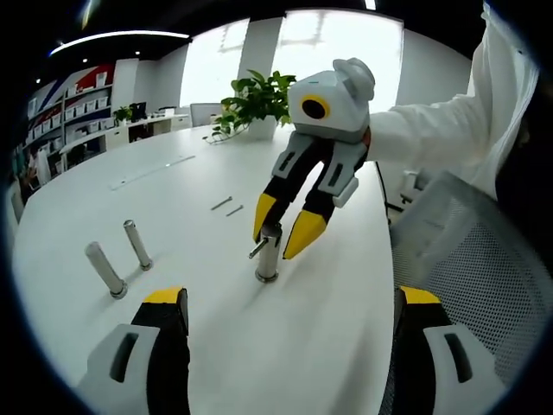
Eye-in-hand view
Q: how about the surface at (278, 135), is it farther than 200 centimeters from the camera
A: no
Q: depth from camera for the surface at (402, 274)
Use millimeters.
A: around 248 millimeters
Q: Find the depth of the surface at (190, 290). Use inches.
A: around 6.2 inches
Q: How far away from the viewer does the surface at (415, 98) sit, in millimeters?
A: around 1570 millimeters
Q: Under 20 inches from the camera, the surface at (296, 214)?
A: yes
